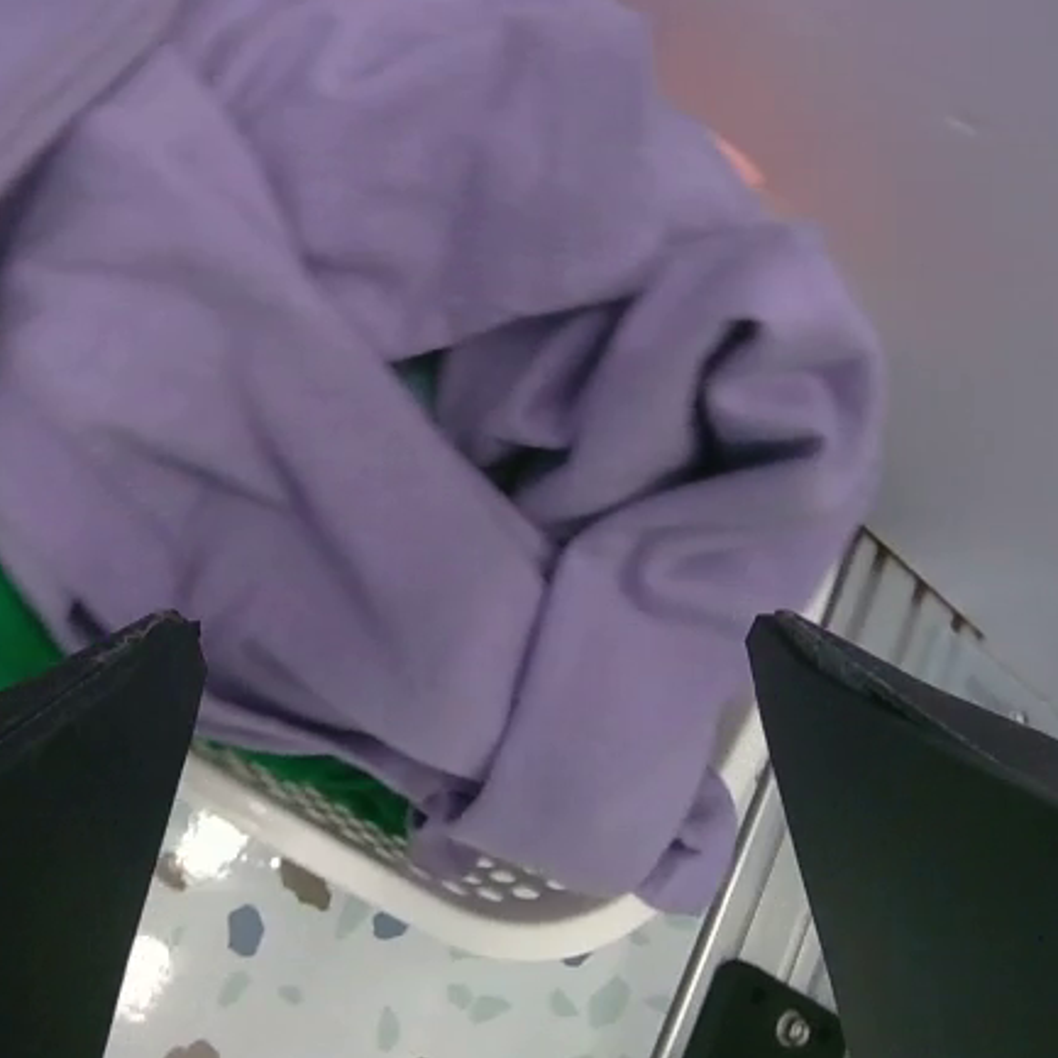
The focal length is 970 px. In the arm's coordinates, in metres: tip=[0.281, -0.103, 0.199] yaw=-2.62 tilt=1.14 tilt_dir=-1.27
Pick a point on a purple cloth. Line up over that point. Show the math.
Purple cloth: pixel (160, 177)
Spot straight below the gripper: (354, 661)
Offset right in the picture ≈ -0.049 m
Offset up in the picture ≈ 0.088 m
Picture right, in the arm's axes = (cos(yaw), sin(yaw)) = (cos(-2.62), sin(-2.62)) = (-0.867, -0.498)
Picture up, in the arm's axes = (-sin(yaw), cos(yaw)) = (0.498, -0.867)
Move = offset right × picture right + offset up × picture up = -0.049 × (-0.867, -0.498) + 0.088 × (0.498, -0.867) = (0.086, -0.052) m
Goal = tip + move = (0.281, -0.103) + (0.086, -0.052) = (0.367, -0.155) m
Length of the move = √(0.086² + (-0.052)²) = 0.100 m
Lined up to begin with (within 0.02 m)? 0.100 ≥ 0.02, so no
